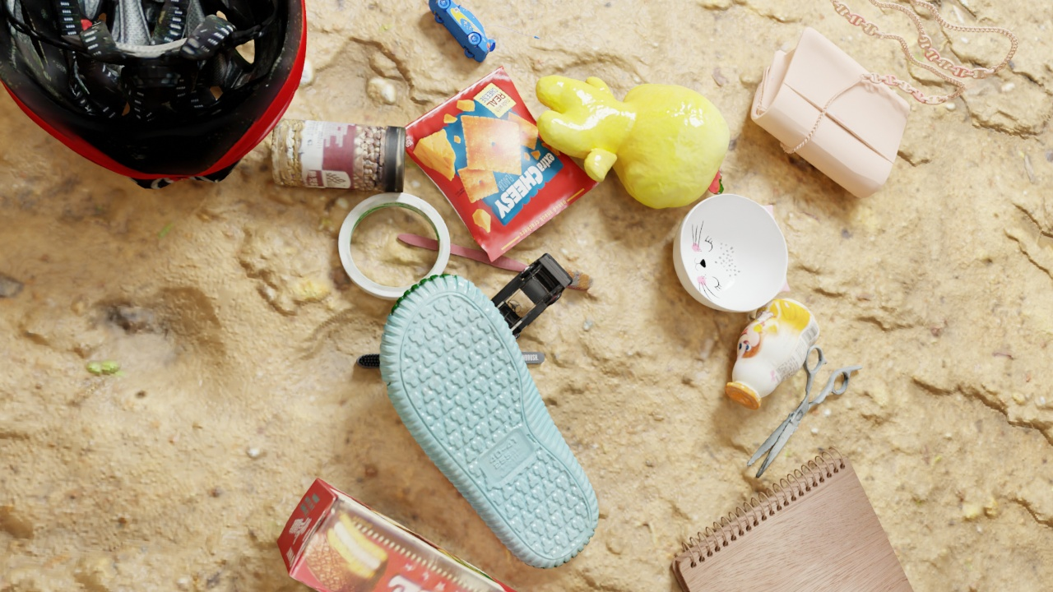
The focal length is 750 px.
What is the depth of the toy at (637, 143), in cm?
70.7
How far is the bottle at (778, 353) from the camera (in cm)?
71.9
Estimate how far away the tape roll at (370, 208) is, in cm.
65.4
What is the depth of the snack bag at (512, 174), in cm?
68.8
